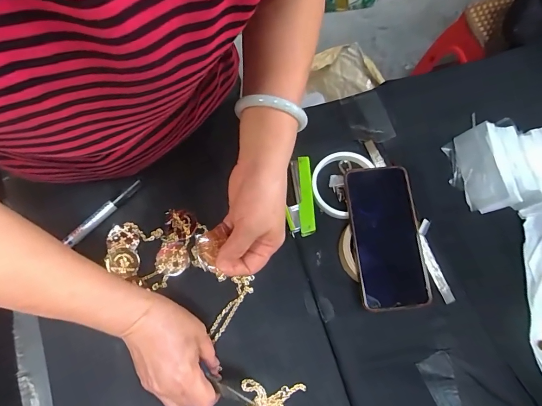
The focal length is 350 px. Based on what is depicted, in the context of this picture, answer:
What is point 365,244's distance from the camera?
1.331 ft

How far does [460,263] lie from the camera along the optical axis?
17.22 inches

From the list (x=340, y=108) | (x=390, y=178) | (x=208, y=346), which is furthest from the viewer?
(x=340, y=108)

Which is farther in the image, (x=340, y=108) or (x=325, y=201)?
(x=340, y=108)

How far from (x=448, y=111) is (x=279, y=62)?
1.159 feet

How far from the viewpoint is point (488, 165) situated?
1.426 feet

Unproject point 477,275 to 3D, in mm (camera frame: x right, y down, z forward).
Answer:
(253, 90, 433)

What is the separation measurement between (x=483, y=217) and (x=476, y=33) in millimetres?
692

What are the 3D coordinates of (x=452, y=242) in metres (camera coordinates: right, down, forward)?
(0.227, 0.049, 0.443)

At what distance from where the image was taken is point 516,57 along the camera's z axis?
703 mm

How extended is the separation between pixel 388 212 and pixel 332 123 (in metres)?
0.173

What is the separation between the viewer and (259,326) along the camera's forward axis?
1.409ft

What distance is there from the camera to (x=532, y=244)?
436 mm

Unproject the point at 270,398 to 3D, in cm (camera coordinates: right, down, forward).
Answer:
(-0.1, 22.1, 39.9)

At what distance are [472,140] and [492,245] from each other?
0.137m

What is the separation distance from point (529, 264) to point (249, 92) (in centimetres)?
39.0

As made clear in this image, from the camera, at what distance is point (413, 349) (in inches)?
16.02

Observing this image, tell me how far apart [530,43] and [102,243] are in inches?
33.57

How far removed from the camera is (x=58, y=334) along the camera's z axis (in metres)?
0.424

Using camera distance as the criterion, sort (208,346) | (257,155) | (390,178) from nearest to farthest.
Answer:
(257,155) → (208,346) → (390,178)

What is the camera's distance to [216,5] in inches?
9.29

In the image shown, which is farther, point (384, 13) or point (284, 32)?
point (384, 13)
